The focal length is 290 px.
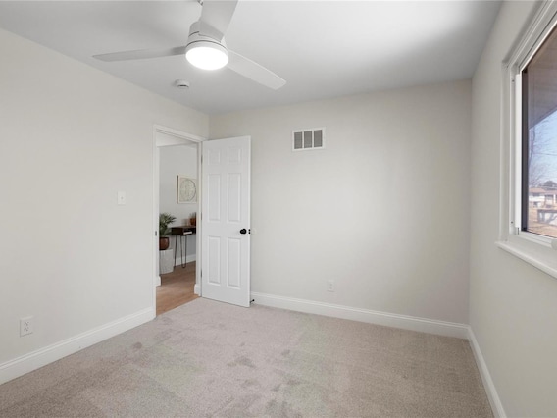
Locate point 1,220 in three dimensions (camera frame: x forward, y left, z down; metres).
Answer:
(2.10, 1.92, 0.08)

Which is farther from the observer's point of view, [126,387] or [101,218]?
[101,218]

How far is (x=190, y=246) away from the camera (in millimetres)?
6264

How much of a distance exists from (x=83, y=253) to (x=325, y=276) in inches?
93.1

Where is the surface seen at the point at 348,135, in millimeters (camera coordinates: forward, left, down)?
(3146, -772, -800)

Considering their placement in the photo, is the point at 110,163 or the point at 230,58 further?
the point at 110,163

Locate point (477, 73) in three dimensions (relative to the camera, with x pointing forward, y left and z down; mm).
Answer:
(2386, -1682, -1149)

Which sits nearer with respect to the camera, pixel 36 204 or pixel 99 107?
pixel 36 204

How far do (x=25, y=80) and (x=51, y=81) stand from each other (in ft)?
0.58

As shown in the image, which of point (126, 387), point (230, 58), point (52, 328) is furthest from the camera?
point (52, 328)

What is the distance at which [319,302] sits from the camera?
131 inches

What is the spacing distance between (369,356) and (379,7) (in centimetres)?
252

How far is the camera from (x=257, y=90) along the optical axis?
10.1ft

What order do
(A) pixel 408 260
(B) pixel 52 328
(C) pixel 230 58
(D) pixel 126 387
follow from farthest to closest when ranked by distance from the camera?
(A) pixel 408 260 → (B) pixel 52 328 → (D) pixel 126 387 → (C) pixel 230 58

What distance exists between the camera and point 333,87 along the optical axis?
116 inches

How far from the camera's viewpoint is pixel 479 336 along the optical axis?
2.21 metres

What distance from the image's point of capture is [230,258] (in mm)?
3718

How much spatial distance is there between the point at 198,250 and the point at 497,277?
3315mm

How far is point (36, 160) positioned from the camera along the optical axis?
229cm

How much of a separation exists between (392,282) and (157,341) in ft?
7.67

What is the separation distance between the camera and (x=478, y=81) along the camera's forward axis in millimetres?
2344

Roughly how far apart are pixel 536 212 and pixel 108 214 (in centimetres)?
320

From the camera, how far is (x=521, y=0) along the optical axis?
1.35 m
